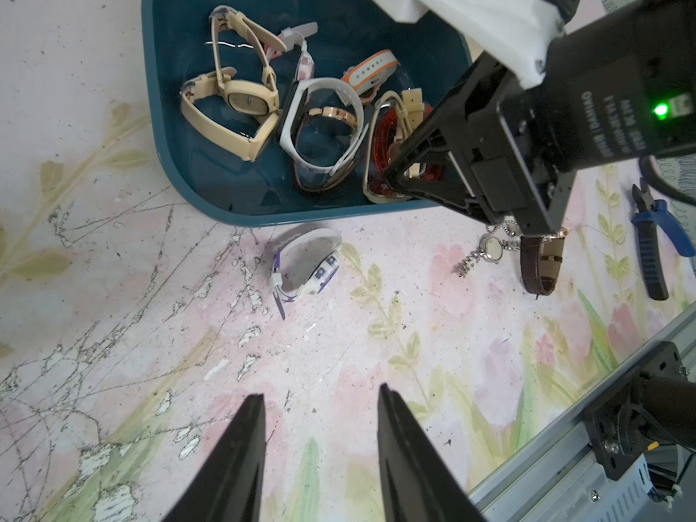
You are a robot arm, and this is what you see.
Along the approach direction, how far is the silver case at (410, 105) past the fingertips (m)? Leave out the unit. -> 0.199
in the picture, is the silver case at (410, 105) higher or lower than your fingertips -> higher
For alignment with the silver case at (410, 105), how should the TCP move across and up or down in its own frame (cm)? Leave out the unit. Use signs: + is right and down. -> (+6.8, -6.0)
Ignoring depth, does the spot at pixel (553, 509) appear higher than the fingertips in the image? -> no
